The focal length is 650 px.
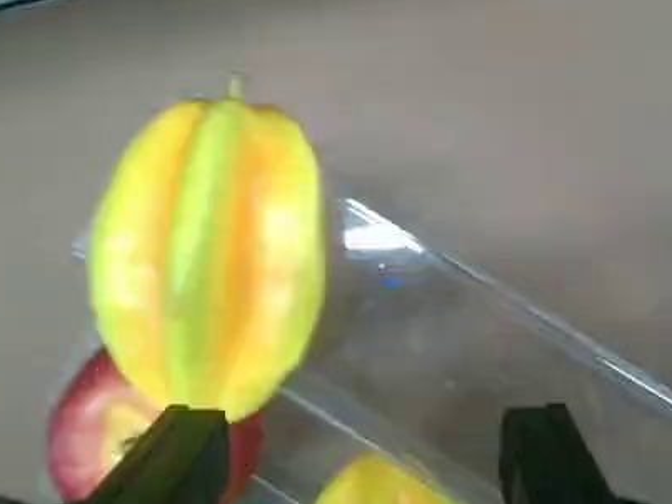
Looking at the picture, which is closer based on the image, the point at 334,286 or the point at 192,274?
the point at 192,274

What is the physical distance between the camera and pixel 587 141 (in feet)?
1.23

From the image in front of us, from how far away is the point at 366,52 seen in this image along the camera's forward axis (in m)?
0.39

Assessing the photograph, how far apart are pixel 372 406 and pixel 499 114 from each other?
19.2 centimetres

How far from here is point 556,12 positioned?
1.230ft

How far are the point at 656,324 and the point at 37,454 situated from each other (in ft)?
1.25

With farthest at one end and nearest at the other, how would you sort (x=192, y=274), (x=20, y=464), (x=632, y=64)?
1. (x=20, y=464)
2. (x=632, y=64)
3. (x=192, y=274)

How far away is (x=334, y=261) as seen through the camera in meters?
0.39

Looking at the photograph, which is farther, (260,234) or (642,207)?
(642,207)

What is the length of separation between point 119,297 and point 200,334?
30mm

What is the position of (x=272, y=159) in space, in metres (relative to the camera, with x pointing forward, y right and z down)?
(0.201, -0.019, -0.029)

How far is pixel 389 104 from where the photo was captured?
1.276 feet

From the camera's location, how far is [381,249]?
15.38 inches

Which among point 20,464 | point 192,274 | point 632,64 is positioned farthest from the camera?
point 20,464

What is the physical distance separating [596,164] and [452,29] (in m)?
0.12

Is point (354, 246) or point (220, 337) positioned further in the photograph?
point (354, 246)

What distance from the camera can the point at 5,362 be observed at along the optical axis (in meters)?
0.42

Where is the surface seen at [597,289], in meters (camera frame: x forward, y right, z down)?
(0.375, 0.157, 0.023)

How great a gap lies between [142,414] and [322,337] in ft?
0.54

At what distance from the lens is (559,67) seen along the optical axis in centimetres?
37.5

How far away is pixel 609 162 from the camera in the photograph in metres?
0.37

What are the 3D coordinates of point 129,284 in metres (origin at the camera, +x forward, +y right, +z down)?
(0.199, -0.060, 0.009)

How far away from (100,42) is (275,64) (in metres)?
0.11
